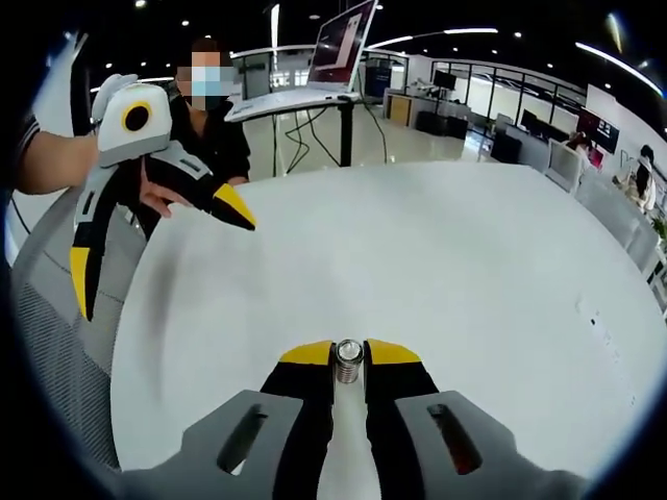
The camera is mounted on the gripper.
The point at (316, 234) is at a depth of 273 millimeters.
Depth comparison of the point at (305, 319) and the point at (314, 352): the farther is the point at (305, 319).
The camera sees the point at (221, 392) at a depth of 128 millimeters.
The estimated depth of the point at (499, 89) from the camera is 3156 millimeters.
The estimated depth of the point at (435, 351) from the camera is 158 millimeters.
Relative to the camera, the point at (192, 376) sits at a depth of 132 millimeters.
The distance from the point at (305, 319) to the point at (499, 89) is 6131 millimeters.
